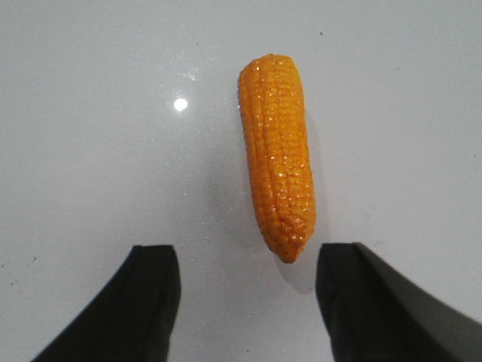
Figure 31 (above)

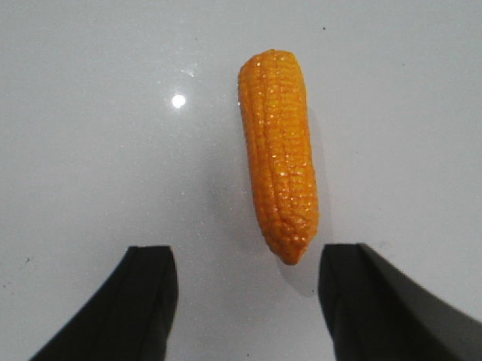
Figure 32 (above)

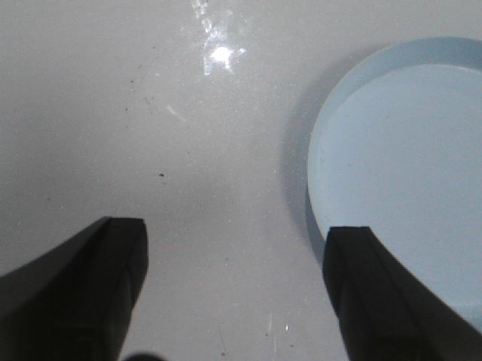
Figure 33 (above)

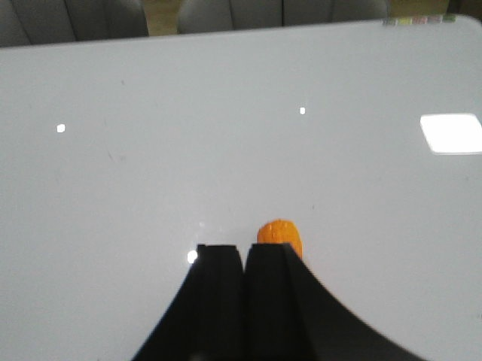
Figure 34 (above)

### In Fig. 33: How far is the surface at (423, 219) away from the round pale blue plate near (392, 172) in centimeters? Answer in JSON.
{"estimate_cm": 3.4}

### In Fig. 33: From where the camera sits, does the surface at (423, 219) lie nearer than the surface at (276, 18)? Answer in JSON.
{"estimate": true}

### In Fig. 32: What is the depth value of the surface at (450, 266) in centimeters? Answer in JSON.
{"estimate_cm": 23.3}

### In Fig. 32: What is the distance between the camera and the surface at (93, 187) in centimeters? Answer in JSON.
{"estimate_cm": 26.8}

